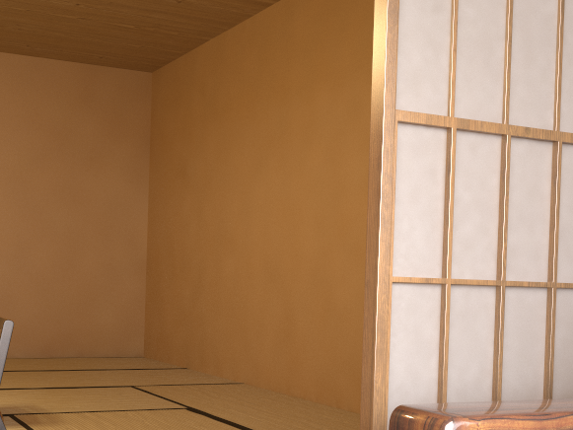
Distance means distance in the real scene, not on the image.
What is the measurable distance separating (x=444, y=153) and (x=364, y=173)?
200cm

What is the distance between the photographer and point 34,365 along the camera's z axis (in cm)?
648

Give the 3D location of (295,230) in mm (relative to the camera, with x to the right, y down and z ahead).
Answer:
(52, 95, 5413)

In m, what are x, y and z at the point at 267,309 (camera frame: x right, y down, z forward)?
(-0.12, 0.61, 5.65)

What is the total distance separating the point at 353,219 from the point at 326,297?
19.6 inches

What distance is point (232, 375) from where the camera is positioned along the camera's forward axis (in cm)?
603

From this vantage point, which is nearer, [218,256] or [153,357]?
[218,256]

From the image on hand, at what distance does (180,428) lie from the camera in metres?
3.96

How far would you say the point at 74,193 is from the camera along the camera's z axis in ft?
24.0

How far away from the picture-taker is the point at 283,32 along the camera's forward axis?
5708 mm

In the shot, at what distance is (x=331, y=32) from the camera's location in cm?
521

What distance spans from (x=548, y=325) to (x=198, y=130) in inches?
205

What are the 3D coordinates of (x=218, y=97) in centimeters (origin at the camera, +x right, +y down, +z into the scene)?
(-50, -86, 651)

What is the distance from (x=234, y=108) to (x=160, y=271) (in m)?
1.75

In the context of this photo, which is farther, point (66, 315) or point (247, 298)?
point (66, 315)

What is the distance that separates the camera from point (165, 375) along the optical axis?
243 inches

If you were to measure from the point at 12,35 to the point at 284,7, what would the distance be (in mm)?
2227

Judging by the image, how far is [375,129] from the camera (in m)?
1.62

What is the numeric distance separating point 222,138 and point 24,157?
185 cm

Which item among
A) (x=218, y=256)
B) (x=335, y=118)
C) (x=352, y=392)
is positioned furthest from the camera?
(x=218, y=256)

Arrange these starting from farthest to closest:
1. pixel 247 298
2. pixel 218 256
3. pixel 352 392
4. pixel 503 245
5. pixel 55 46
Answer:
1. pixel 55 46
2. pixel 218 256
3. pixel 247 298
4. pixel 352 392
5. pixel 503 245

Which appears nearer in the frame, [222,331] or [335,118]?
[335,118]

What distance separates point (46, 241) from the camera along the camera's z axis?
23.6 feet
